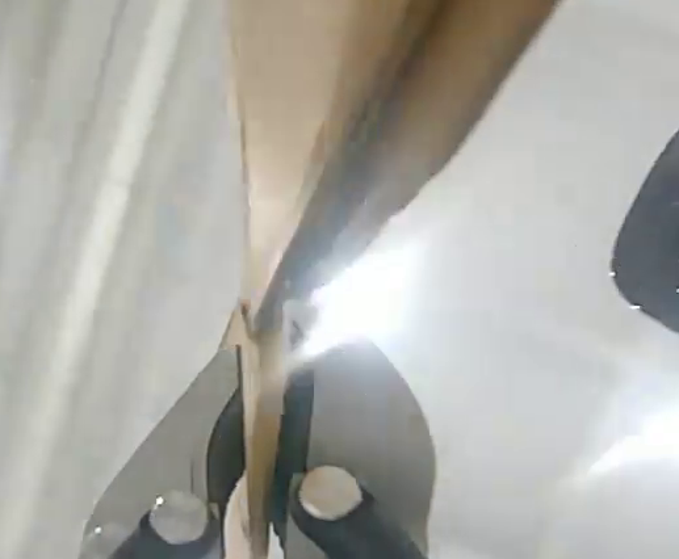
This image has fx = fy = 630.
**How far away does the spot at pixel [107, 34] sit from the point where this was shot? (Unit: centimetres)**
372.4 centimetres

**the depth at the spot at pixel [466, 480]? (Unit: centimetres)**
345.5 centimetres

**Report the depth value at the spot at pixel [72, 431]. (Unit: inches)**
143.6 inches

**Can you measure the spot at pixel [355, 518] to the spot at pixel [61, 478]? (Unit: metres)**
4.099 metres

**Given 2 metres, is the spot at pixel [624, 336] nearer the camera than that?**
no

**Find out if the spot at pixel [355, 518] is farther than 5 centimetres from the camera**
yes

